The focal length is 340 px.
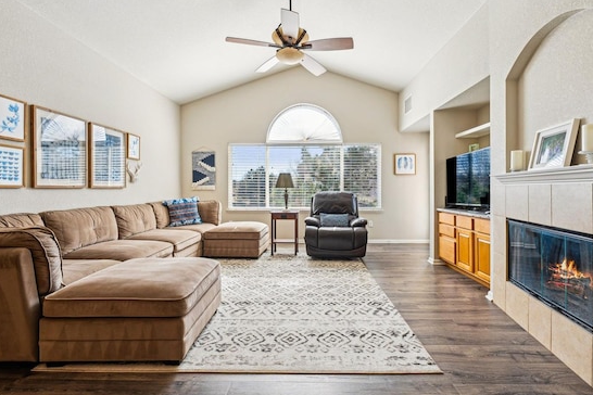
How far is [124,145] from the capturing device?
4.79 meters

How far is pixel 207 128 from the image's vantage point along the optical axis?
680 cm

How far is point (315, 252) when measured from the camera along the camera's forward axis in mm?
4998

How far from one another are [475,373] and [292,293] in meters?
1.83

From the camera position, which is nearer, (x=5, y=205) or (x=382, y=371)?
(x=382, y=371)

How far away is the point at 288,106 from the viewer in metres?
6.69

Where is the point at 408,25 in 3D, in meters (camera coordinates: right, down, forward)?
(1.38, -2.11, 4.15)

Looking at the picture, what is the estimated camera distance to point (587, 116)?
6.78 feet

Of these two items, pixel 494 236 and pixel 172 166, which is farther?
pixel 172 166

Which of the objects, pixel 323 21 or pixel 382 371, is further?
pixel 323 21

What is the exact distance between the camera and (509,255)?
9.35ft

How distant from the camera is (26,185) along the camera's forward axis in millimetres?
3119

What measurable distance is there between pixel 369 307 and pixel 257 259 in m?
2.41

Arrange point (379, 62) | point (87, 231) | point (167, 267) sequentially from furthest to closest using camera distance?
point (379, 62), point (87, 231), point (167, 267)

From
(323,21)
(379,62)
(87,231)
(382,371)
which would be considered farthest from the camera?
(379,62)

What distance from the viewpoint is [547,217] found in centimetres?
225

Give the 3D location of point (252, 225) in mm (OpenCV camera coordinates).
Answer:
(-707, 447, 5433)

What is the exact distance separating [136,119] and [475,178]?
189 inches

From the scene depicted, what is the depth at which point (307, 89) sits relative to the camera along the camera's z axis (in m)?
6.67

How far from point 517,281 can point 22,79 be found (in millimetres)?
4619

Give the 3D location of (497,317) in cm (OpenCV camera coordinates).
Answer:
(165, 98, 275)

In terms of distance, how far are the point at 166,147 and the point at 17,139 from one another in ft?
10.6

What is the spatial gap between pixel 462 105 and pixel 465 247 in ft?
6.41
